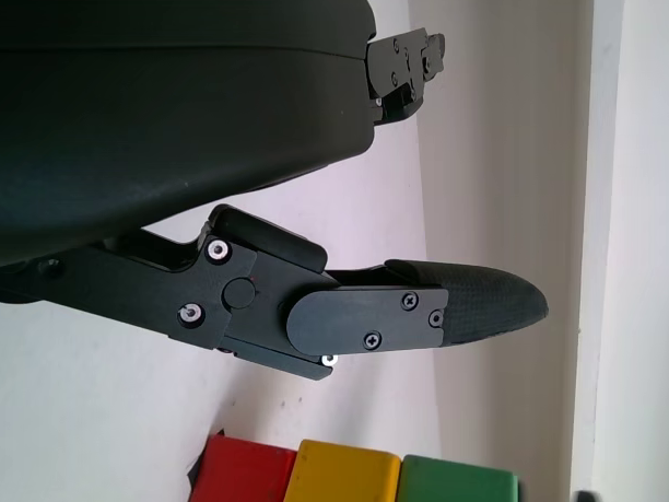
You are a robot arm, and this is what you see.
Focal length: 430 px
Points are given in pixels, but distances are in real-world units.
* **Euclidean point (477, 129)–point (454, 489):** 19 in
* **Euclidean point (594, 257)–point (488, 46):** 12 in
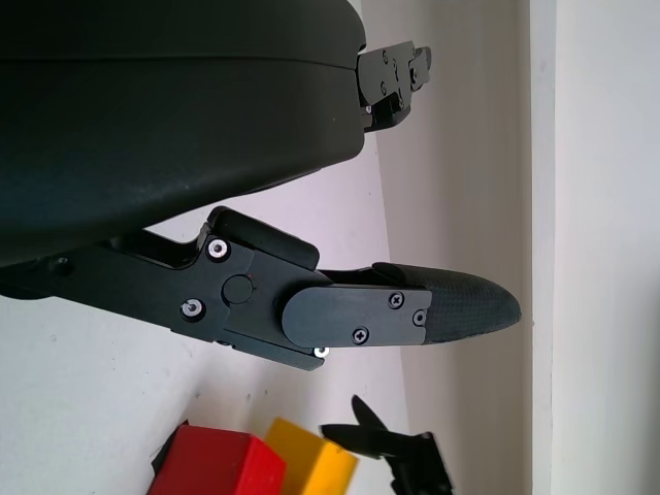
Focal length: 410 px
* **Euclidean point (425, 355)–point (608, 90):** 19 in
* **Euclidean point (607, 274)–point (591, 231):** 3 in
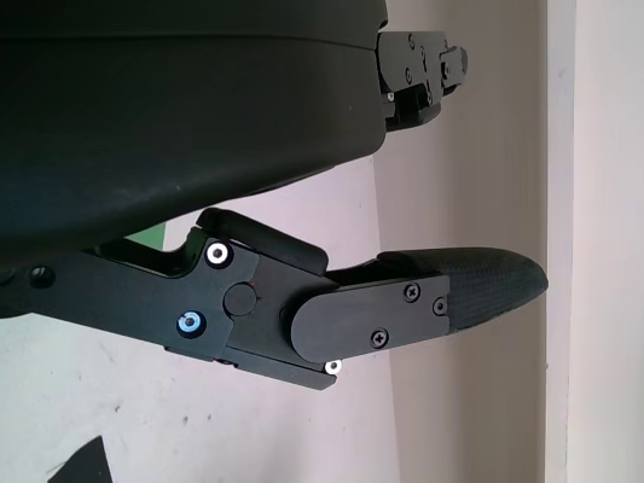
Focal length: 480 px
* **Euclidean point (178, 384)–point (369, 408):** 13 in
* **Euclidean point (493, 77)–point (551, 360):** 15 in
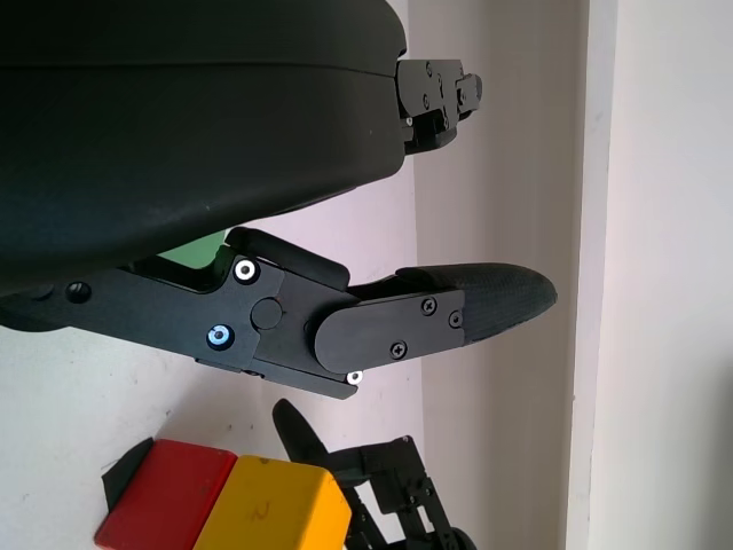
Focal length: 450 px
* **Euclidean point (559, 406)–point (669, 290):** 8 in
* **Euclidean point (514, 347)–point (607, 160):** 11 in
